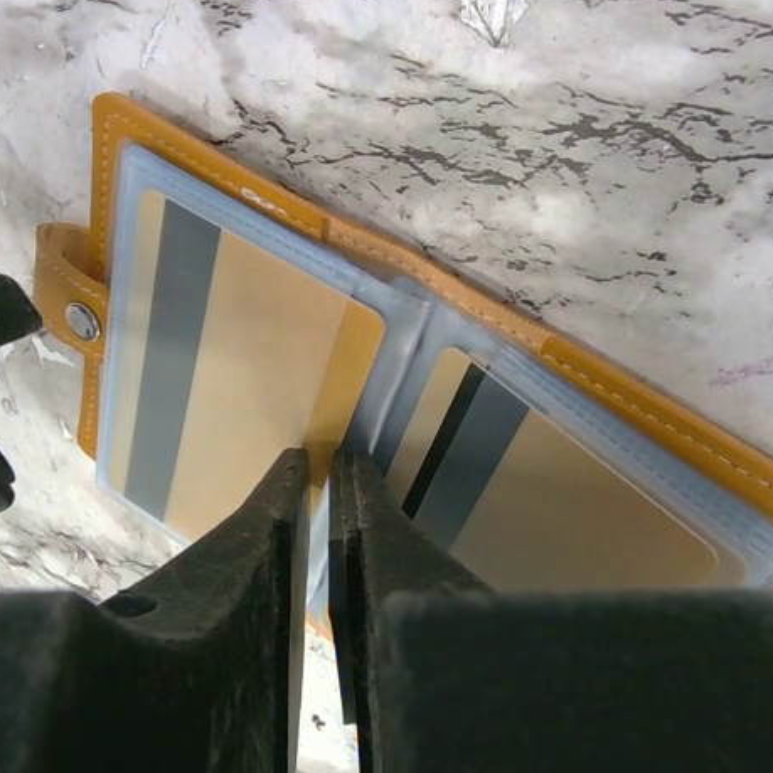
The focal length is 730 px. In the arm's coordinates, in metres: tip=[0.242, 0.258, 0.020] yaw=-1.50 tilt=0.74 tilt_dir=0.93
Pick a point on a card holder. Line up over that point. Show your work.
Card holder: at (282, 334)
Where the gripper would land: (350, 445)
Gap right in the image ~ -0.008 m
Gap up in the image ~ 0.028 m
Image right, in the arm's axes = (cos(yaw), sin(yaw)) = (cos(-1.50), sin(-1.50)) = (0.071, -0.997)
Image up, in the arm's axes = (-sin(yaw), cos(yaw)) = (0.997, 0.071)
Move = gap right * image right + gap up * image up = -0.008 * (0.071, -0.997) + 0.028 * (0.997, 0.071) = (0.027, 0.010) m
Goal = tip + move = (0.242, 0.258) + (0.027, 0.010) = (0.269, 0.268) m
Distance to move = sqrt(0.027**2 + 0.010**2) = 0.029 m
Already lined up (within 0.02 m)? 0.029 >= 0.02, so no
